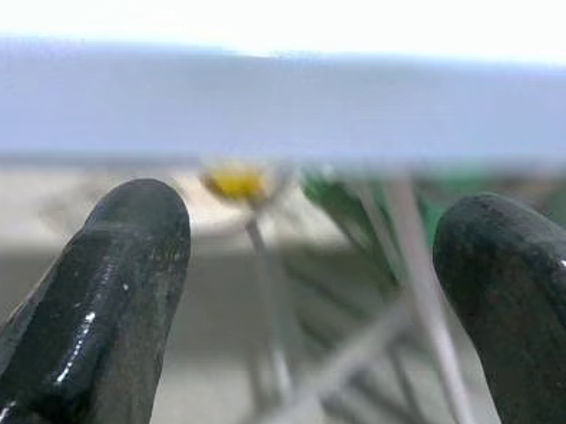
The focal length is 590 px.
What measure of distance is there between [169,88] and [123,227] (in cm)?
8.4

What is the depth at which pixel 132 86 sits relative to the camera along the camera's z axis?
152 millimetres

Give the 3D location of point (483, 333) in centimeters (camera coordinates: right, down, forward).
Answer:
(3.0, 1.8, 9.1)

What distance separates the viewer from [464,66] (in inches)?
6.59

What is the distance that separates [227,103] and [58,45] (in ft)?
0.151

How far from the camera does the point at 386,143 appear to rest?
0.175 meters

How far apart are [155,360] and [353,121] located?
104 millimetres

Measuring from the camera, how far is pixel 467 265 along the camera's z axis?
94 mm

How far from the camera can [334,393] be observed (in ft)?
3.029

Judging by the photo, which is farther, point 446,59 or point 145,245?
point 446,59

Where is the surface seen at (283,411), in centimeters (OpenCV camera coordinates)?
(0.0, 25.2, 76.0)

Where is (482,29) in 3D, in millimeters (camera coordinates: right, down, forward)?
(67, -61, 192)

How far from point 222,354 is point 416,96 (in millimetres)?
823

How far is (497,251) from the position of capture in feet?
0.272

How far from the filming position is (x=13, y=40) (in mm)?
140

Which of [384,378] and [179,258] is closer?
[179,258]

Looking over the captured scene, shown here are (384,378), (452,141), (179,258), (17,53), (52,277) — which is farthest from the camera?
(384,378)

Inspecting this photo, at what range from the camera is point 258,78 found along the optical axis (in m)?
0.157

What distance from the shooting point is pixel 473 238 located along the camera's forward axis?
0.091 meters

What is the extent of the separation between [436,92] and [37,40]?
11.0 cm

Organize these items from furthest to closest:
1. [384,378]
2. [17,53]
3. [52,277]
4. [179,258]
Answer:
[384,378], [17,53], [179,258], [52,277]

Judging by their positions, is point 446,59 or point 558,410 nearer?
point 558,410
